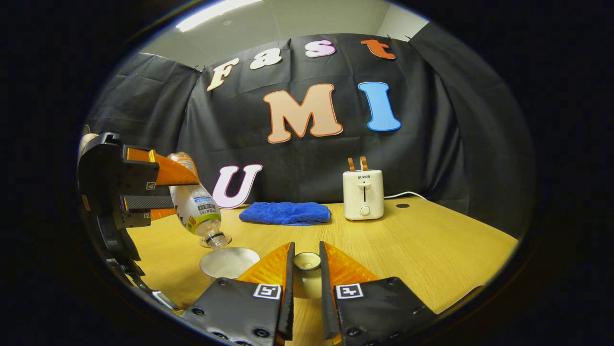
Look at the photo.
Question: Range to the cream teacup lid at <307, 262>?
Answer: 11.7 centimeters

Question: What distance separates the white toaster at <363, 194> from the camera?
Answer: 45.2 centimeters

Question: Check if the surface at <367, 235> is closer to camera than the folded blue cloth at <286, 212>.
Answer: Yes

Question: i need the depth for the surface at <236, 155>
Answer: 91.4 centimeters

